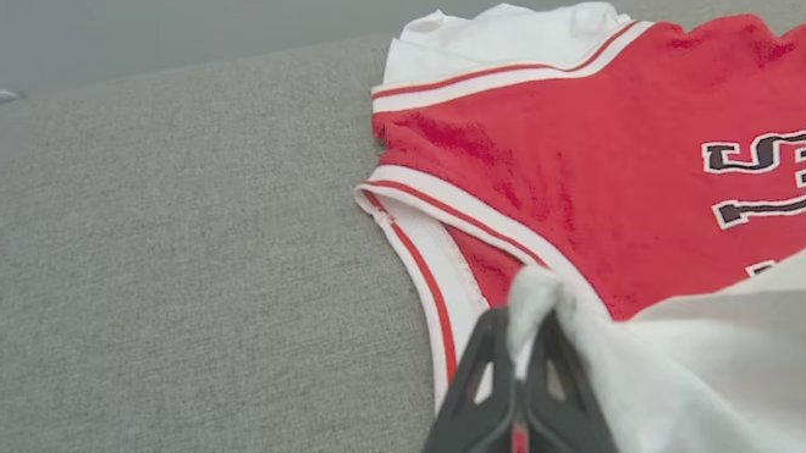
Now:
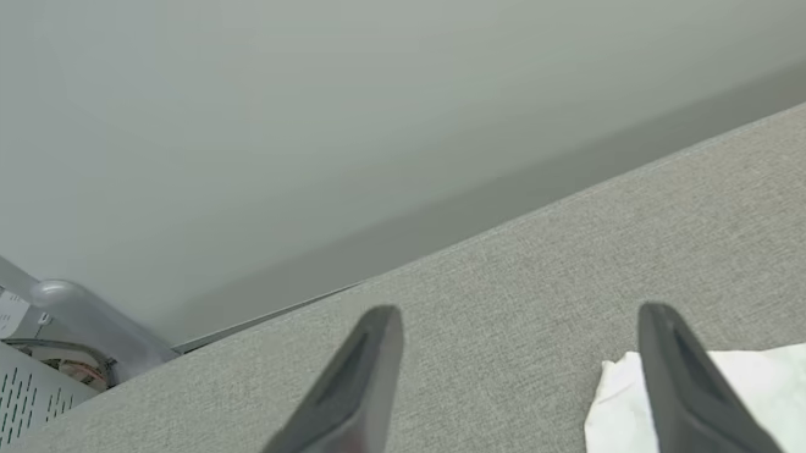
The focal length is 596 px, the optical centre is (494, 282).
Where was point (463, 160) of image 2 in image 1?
hidden
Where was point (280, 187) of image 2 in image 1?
[232, 30]
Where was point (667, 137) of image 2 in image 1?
hidden
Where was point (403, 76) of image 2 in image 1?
out of view
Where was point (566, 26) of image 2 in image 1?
out of view
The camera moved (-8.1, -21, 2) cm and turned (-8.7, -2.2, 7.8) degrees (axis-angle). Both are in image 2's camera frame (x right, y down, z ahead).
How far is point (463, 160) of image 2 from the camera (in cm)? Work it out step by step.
Same point in image 1: hidden, so can't triangulate
Depth ≈ 55.9 cm
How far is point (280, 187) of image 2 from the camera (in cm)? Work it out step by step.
Same point in image 1: (232, 30)
Lens distortion: small
With the camera's turn undone = (232, 30) rotated by (8.7, 2.2, -7.8) degrees = (201, -39)
Shift in y = -39 − 187 = -226 px
Pixels from centre = -39 − 282 = -321 px
Depth = (focal length × move down − pixels from centre × move ahead) / shift = (596 × (-21) − (-321) × 2) / (-226) = (-12516 − (-642)) / (-226) = -11874 / (-226) = 52.5 cm
